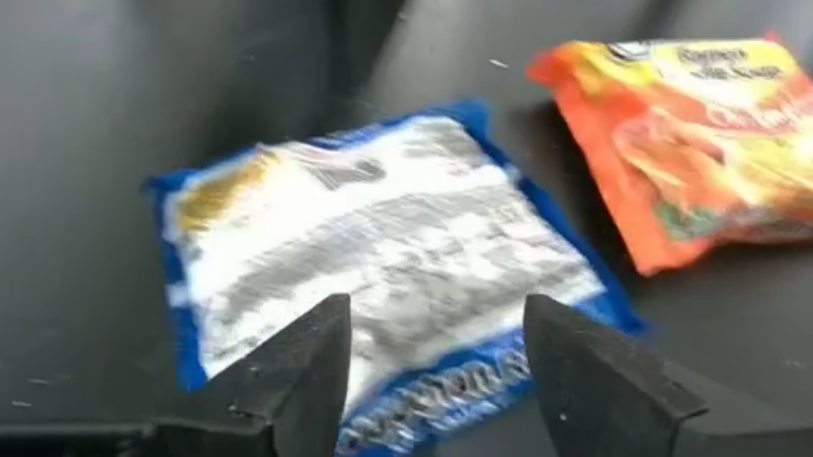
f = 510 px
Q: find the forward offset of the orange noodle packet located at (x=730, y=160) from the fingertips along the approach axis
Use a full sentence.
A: Along where the gripper points, the separation between its tips and the orange noodle packet located at (x=730, y=160) is 9 centimetres.
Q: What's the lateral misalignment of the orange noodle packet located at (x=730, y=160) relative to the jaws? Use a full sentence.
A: Compared with the fingertips, the orange noodle packet located at (x=730, y=160) sits off to the side by 12 centimetres right.
